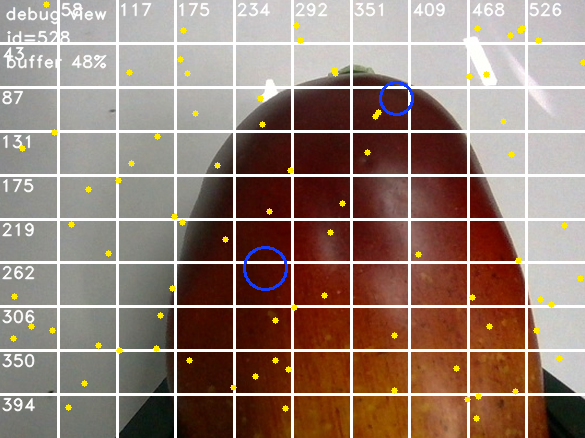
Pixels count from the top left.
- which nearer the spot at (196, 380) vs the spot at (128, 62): the spot at (196, 380)
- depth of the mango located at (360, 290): 0.062 m
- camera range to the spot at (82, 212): 0.112 m
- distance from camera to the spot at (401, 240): 0.064 m
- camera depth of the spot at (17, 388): 0.098 m
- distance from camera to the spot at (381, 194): 0.066 m
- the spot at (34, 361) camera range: 0.100 m
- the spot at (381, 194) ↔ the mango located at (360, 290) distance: 0.015 m
